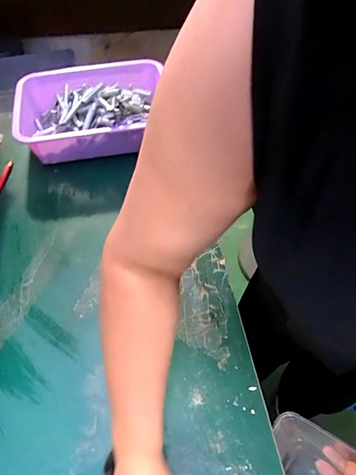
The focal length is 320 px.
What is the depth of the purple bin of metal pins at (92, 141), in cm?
64.3
